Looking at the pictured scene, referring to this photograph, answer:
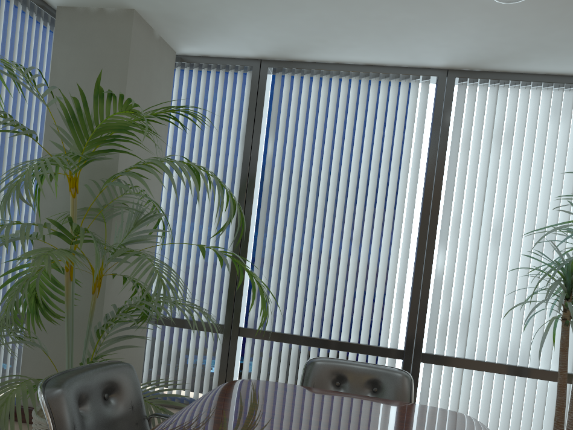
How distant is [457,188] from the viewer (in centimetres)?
436

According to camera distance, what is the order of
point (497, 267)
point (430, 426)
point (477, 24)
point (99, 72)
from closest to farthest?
point (430, 426) → point (477, 24) → point (99, 72) → point (497, 267)

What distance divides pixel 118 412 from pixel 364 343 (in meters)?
2.47

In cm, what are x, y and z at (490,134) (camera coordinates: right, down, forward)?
(163, -63, 433)

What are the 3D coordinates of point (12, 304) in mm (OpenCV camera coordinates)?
(-1313, 427, 2522)

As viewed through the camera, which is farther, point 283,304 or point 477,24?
point 283,304

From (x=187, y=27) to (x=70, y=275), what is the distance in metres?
2.21

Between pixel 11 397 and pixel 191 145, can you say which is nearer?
pixel 11 397

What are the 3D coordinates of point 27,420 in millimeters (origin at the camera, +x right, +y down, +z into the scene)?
(-1175, 929, 2331)

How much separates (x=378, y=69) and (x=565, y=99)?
1472 mm

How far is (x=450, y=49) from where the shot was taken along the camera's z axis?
156 inches

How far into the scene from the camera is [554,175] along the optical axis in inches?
167

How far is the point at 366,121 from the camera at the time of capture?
4542mm

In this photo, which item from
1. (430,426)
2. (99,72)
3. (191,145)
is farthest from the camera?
(191,145)

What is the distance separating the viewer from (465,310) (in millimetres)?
4261

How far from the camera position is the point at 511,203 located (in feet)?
14.0

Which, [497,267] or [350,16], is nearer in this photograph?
[350,16]

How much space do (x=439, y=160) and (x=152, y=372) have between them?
10.1 feet

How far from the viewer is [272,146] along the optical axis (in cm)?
463

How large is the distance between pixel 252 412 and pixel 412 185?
2682 millimetres

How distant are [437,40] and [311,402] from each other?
2652 mm

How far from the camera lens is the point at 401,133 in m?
4.45

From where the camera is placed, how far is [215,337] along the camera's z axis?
463 centimetres
